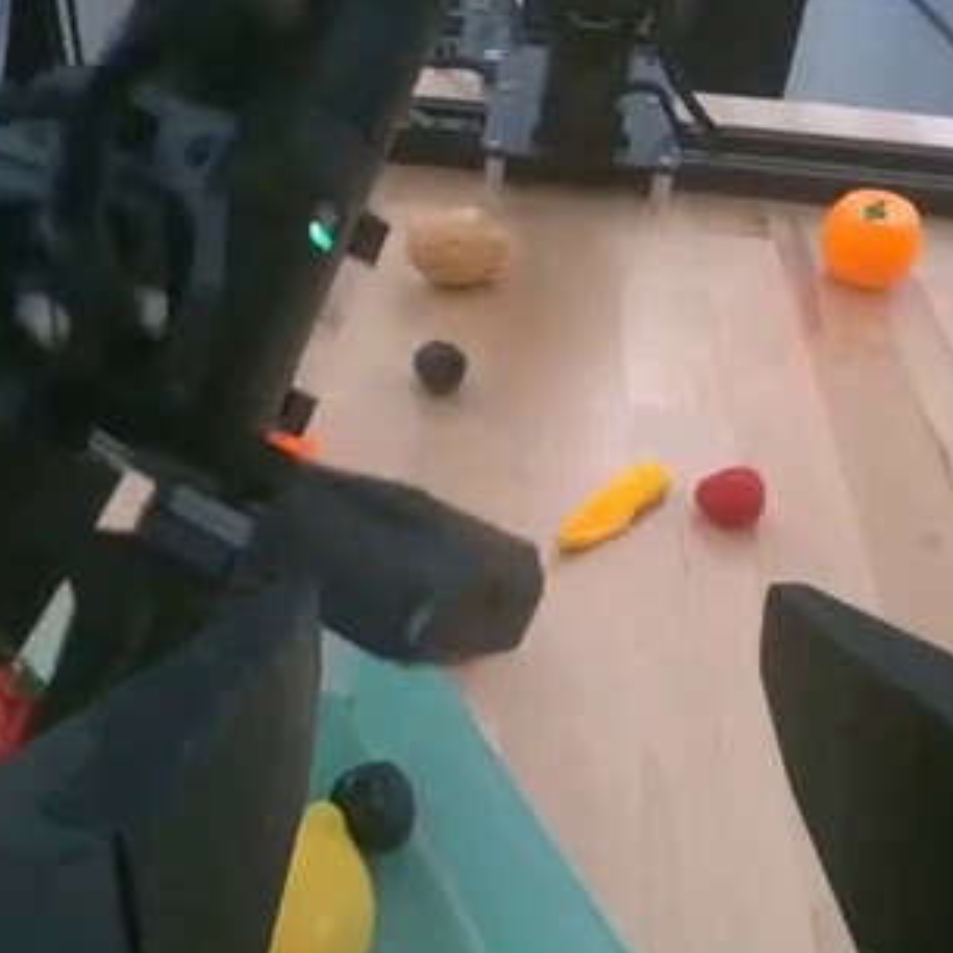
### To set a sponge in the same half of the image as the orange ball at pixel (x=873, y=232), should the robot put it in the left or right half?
right

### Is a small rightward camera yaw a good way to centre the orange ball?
yes

